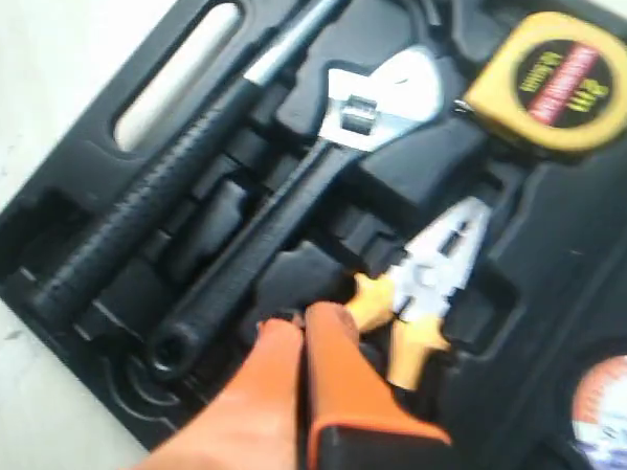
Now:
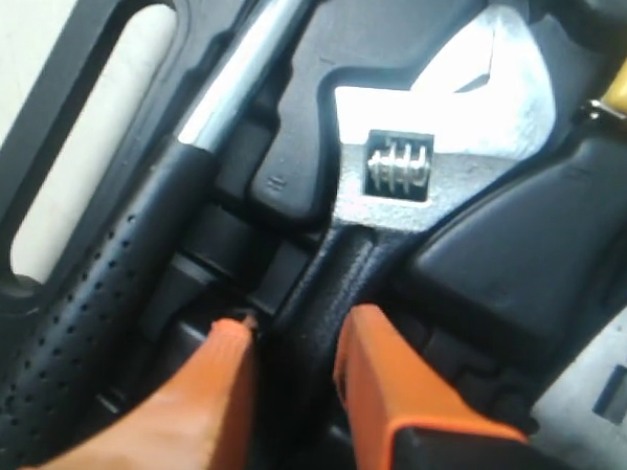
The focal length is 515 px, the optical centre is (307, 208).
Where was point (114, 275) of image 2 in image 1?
[200, 141]
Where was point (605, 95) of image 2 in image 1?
[464, 98]
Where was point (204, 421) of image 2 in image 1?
on the gripper
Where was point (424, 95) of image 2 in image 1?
[376, 81]
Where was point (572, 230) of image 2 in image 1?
[437, 158]
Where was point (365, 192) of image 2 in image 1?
[339, 126]
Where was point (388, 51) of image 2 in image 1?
[363, 56]
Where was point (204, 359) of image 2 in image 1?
on the gripper
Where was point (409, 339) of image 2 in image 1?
[348, 212]
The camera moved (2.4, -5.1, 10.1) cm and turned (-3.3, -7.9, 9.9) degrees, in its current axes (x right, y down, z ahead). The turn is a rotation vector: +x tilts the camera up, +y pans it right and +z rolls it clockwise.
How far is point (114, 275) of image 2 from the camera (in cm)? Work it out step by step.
Same point in image 1: (200, 141)
Lens distortion: small
Corrected for the turn = (200, 141) rotated by (3.3, 7.9, -9.9) degrees = (259, 126)
Disparity in y = 126 - 275 = -149 px
Pixels from centre = 126 - 208 = -82 px
Depth = (focal length * move down - pixels from centre * move ahead) / disparity = (515 * (-5.1) - (-82) * 10.1) / (-149) = (-2626.5 - (-828.2)) / (-149) = -1798.3 / (-149) = 12.1 cm
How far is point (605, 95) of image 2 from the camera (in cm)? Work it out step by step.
Same point in image 1: (464, 98)
Lens distortion: small
Corrected for the turn = (464, 98) rotated by (3.3, 7.9, -9.9) degrees = (523, 26)
Disparity in x = 523 - 605 = -82 px
Pixels from centre = 523 - 307 = 216 px
Depth = (focal length * move right - pixels from centre * move ahead) / disparity = (515 * 2.4 - 216 * 10.1) / (-82) = (1236 - 2181.6) / (-82) = -945.6 / (-82) = 11.5 cm
